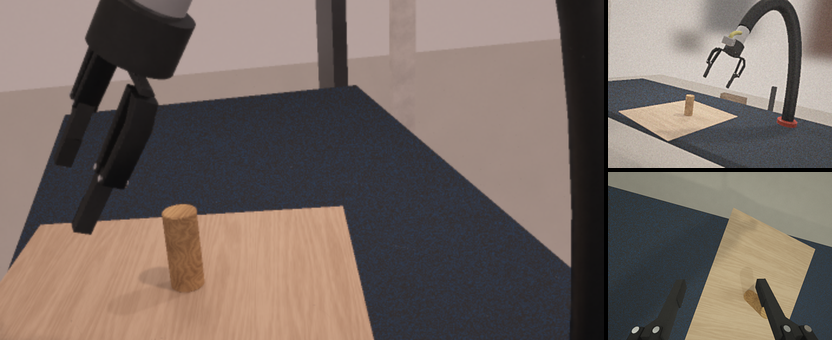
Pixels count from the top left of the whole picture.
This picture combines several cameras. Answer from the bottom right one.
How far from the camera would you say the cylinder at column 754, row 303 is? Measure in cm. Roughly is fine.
Approximately 30 centimetres.
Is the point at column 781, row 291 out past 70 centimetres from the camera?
No.
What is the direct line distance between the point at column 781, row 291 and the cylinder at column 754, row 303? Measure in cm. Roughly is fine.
roughly 15 centimetres
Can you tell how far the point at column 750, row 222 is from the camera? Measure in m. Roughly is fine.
Somewhere near 0.34 metres.
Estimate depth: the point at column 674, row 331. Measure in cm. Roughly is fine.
Roughly 32 centimetres from the viewpoint.
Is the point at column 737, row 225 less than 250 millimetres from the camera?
No.
